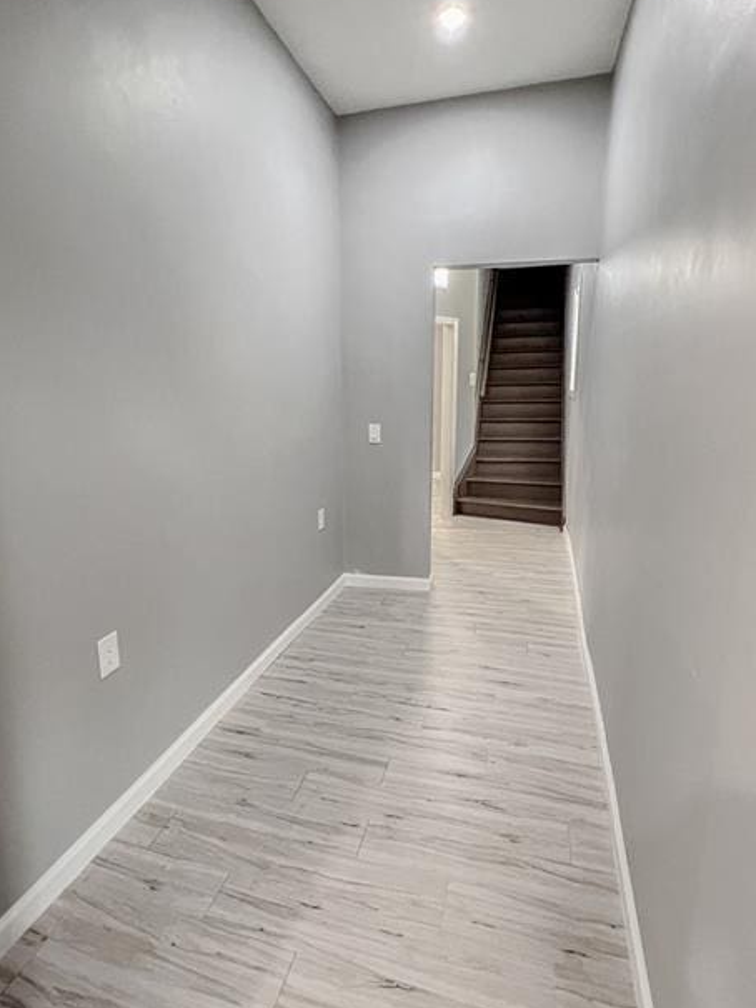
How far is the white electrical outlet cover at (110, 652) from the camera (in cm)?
156.1
